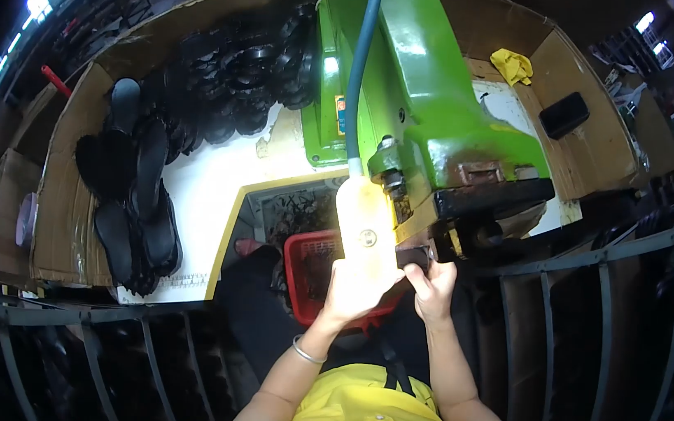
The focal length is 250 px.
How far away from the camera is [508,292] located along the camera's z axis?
0.75 metres

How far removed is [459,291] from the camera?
1178 mm

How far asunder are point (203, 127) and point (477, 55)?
30.82 inches

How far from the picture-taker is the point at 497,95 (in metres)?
0.57

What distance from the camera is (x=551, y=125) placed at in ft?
1.73

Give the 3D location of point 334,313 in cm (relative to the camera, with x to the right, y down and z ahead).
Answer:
(-0.4, 13.0, 30.3)

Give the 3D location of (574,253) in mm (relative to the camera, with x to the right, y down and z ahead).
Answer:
(832, 140, 583)

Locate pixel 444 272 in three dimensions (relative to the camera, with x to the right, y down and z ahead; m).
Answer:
(0.144, 0.082, 0.310)

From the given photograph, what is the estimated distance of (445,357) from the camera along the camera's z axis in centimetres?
32.1

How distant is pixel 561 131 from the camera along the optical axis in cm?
51.5

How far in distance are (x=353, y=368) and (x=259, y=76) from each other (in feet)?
1.78

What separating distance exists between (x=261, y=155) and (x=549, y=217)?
682 mm

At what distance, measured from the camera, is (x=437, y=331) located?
322mm

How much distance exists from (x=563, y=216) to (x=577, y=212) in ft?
0.29

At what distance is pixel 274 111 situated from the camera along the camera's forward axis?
1.669 ft

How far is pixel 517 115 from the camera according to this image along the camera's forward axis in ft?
1.81

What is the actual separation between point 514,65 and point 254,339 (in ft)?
5.05
